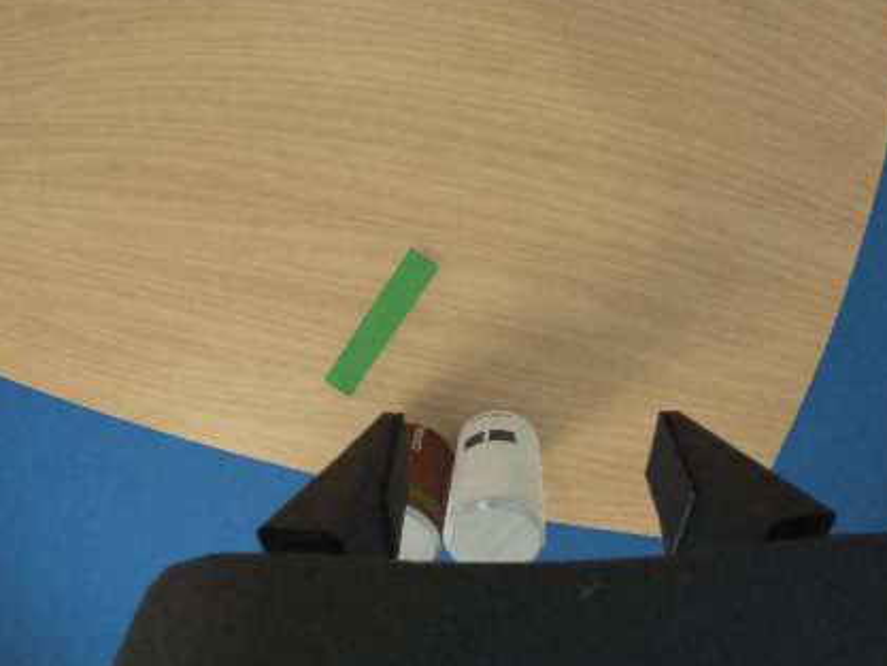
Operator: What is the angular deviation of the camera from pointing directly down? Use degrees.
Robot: About 22°
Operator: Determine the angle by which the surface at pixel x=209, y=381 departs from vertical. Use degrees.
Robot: About 90°
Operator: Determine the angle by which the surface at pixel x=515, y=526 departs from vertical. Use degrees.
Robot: About 89°
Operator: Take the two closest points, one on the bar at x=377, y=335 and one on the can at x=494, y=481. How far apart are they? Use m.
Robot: About 0.088 m
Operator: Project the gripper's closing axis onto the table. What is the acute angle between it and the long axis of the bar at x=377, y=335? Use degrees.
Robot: About 55°
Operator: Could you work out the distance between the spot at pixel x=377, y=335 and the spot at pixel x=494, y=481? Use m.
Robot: About 0.147 m
